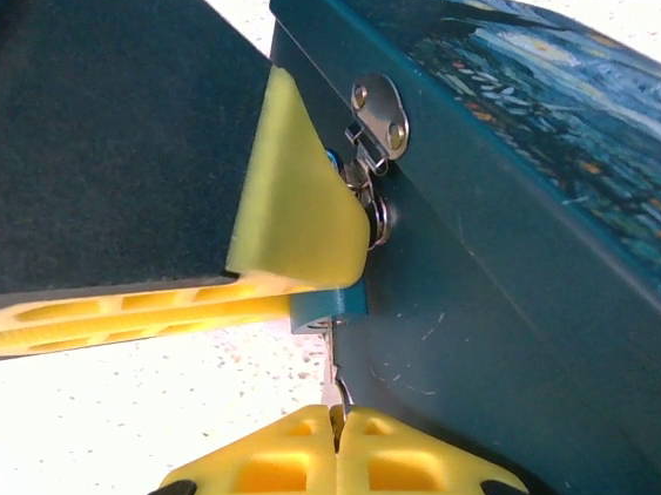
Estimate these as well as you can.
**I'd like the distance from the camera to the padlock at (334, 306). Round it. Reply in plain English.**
The z-distance from the camera to the padlock at (334, 306) is 4 inches.

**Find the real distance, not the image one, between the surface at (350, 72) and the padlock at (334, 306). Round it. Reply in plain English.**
Measured in 3D, the distance from the surface at (350, 72) to the padlock at (334, 306) is 2 inches.

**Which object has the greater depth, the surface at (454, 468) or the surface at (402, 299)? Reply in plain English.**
Of the pair the surface at (454, 468) and the surface at (402, 299), the one farther out is the surface at (402, 299).

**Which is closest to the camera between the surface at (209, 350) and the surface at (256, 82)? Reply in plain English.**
From the camera's viewpoint, the closer of the surface at (209, 350) and the surface at (256, 82) is the surface at (256, 82).

